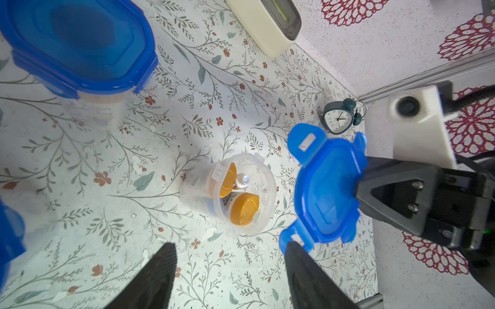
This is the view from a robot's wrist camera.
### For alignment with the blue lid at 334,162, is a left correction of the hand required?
nope

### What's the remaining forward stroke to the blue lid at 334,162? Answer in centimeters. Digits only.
6.8

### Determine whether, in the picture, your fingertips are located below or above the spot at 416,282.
above

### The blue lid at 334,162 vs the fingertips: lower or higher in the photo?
higher

